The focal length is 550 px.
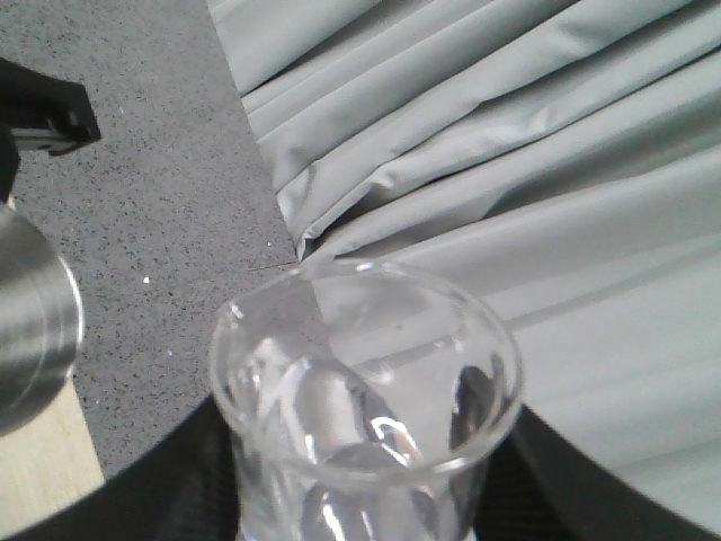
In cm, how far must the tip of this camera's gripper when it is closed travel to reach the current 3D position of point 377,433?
0.8

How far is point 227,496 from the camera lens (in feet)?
0.302

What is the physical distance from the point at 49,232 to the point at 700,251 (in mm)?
545

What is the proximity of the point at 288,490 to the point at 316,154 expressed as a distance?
1.870 ft

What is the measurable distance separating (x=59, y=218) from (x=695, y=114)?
51.7 centimetres

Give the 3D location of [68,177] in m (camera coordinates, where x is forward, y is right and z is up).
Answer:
(0.393, -0.210, 0.057)

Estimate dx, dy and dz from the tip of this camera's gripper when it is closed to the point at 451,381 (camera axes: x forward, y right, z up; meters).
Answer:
(0.025, 0.022, 0.000)

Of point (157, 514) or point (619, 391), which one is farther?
point (619, 391)

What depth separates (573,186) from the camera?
0.532 meters

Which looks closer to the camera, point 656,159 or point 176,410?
point 176,410

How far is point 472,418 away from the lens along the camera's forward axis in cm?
10.4

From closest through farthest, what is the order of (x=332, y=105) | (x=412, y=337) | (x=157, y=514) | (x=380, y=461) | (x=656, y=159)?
1. (x=157, y=514)
2. (x=380, y=461)
3. (x=412, y=337)
4. (x=656, y=159)
5. (x=332, y=105)

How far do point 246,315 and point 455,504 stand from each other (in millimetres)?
61

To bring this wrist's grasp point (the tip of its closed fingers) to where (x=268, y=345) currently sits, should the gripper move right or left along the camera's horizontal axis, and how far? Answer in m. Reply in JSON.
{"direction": "left", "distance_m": 0.022}

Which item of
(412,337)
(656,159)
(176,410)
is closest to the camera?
(412,337)

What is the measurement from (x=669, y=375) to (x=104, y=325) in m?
0.485

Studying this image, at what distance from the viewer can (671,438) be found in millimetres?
519

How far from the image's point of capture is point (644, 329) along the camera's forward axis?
1.772 feet

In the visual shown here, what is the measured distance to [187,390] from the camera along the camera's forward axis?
1.395ft

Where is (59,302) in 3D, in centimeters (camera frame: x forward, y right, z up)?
(11.2, -6.1, -0.9)

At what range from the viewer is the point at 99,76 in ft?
1.491

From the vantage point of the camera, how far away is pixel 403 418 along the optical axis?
126 millimetres

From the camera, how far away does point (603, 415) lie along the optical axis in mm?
526

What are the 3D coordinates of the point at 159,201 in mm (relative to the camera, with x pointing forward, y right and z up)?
(467, -173, 48)

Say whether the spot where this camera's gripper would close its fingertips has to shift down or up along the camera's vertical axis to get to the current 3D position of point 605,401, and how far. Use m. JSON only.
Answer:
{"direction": "down", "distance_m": 0.104}

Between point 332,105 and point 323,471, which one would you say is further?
point 332,105

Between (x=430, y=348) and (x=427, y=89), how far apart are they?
46.3 cm
